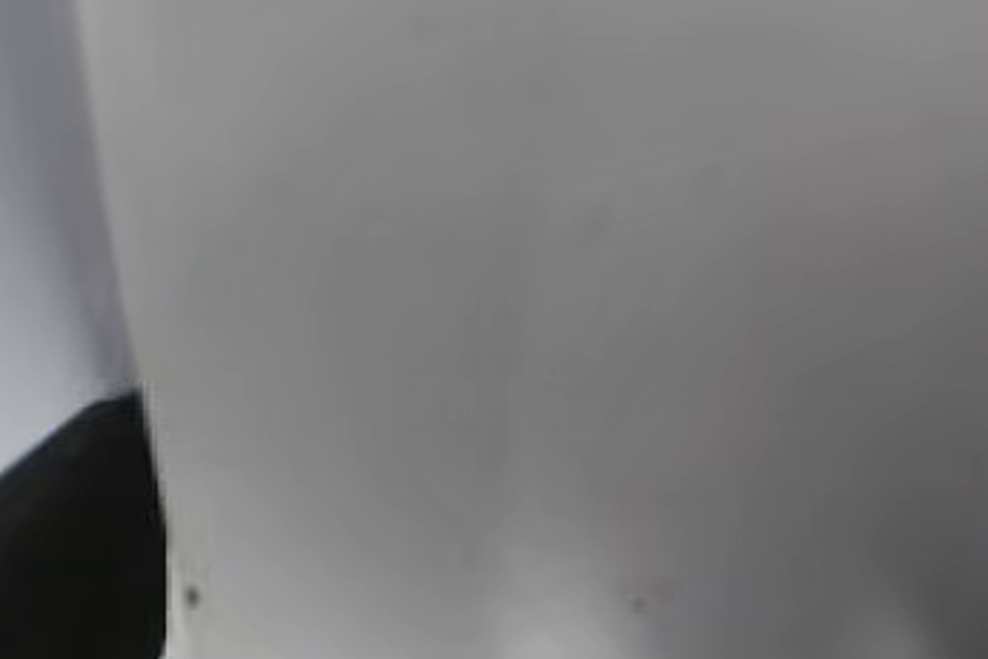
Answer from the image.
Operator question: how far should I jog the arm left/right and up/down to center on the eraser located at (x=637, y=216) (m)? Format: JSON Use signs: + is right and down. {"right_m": 0.004, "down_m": -0.036}
